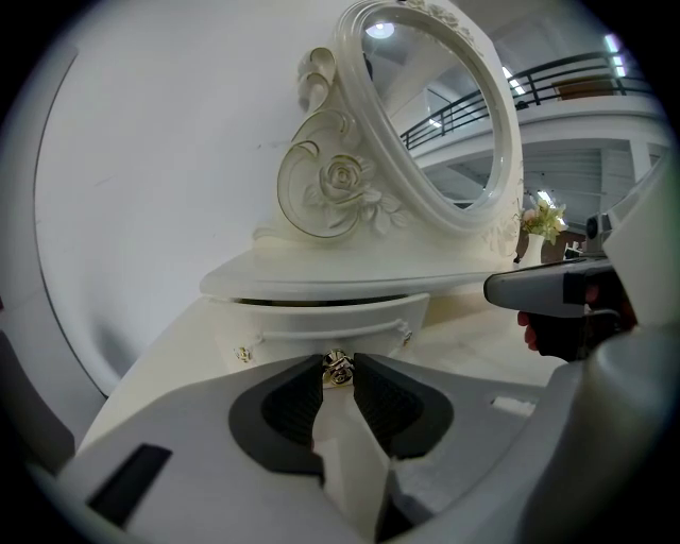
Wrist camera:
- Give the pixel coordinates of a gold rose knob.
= <338, 368>
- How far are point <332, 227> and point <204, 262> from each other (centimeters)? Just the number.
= 22.4
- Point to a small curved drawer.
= <320, 327>
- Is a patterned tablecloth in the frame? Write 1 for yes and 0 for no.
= 0
